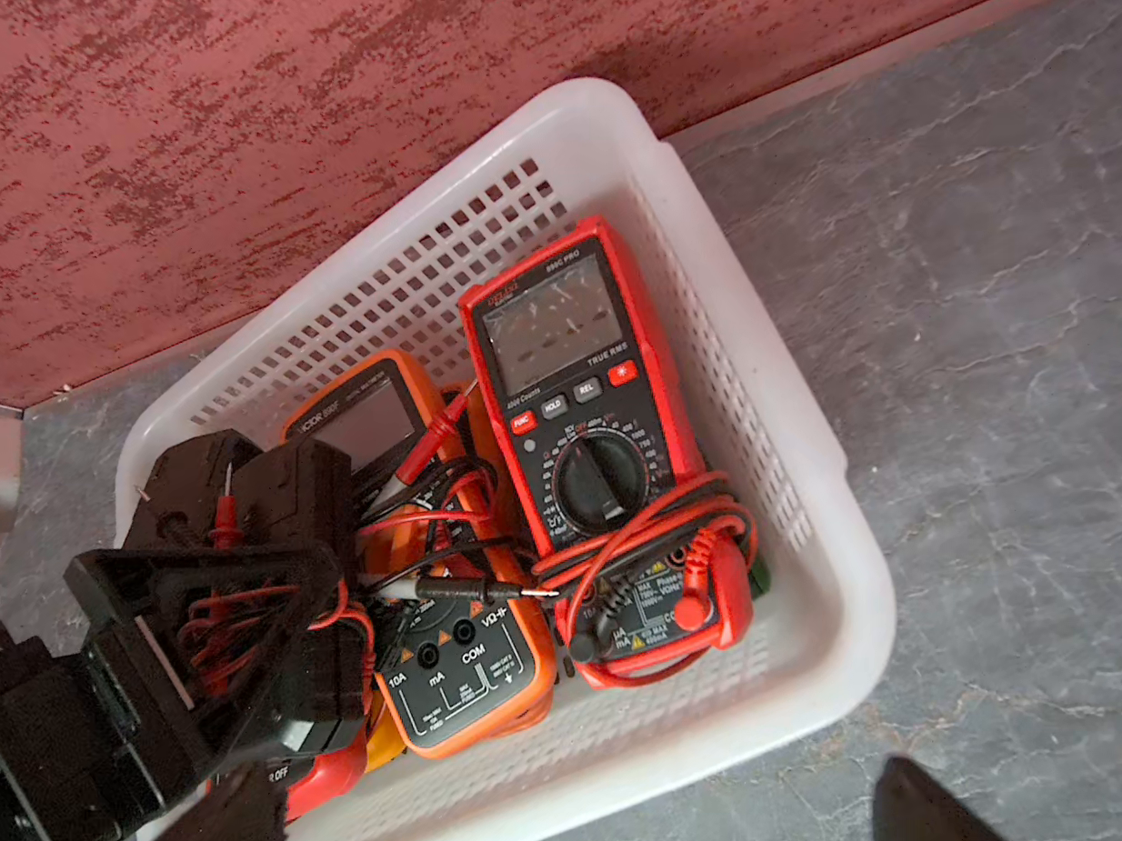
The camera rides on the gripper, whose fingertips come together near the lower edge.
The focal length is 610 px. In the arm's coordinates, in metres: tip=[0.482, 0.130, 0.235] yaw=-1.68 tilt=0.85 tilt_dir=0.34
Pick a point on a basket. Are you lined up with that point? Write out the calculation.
Basket: at (818, 673)
Spot straight below the gripper: (729, 722)
Gap right in the image ≈ 0.028 m
Gap up in the image ≈ 0.014 m
Image right, in the arm's axes = (cos(yaw), sin(yaw)) = (cos(-1.68), sin(-1.68)) = (-0.109, -0.994)
Image up, in the arm's axes = (-sin(yaw), cos(yaw)) = (0.994, -0.109)
Move = gap right × image right + gap up × image up = 0.028 × (-0.109, -0.994) + 0.014 × (0.994, -0.109) = (0.011, -0.029) m
New position = tip + move = (0.482, 0.130) + (0.011, -0.029) = (0.493, 0.101) m
Distance to move = √(0.011² + (-0.029)²) = 0.031 m
Lined up (within 0.02 m)? 0.031 ≥ 0.02, so no
